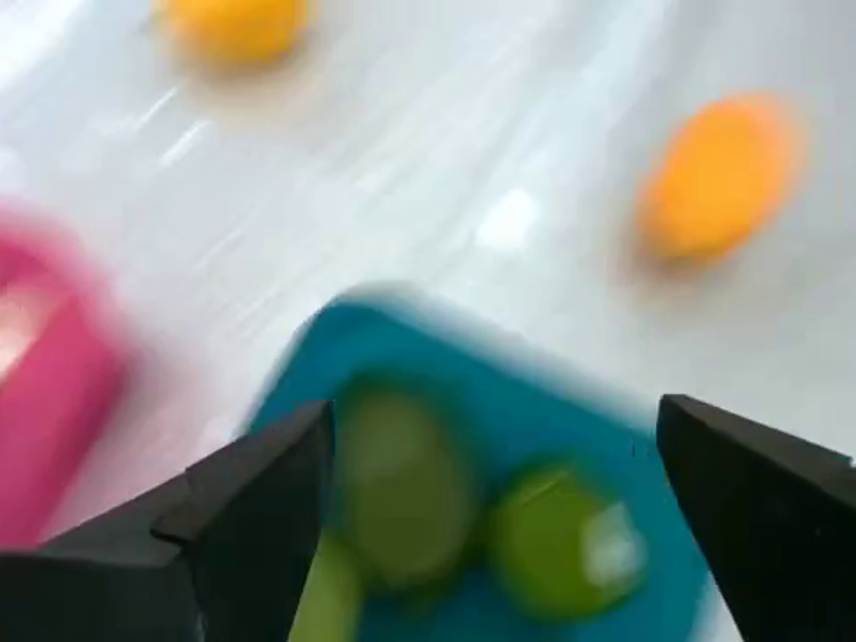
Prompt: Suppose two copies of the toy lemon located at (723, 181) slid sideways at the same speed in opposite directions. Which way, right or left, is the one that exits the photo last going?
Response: Left

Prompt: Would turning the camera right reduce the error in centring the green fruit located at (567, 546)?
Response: Yes

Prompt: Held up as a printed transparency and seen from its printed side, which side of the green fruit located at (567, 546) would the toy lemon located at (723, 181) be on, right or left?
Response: Right

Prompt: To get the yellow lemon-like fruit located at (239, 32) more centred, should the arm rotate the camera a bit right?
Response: No

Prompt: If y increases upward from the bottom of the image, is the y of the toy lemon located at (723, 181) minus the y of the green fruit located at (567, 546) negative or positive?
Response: Positive

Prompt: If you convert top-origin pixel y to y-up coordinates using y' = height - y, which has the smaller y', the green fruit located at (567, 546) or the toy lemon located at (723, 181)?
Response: The green fruit

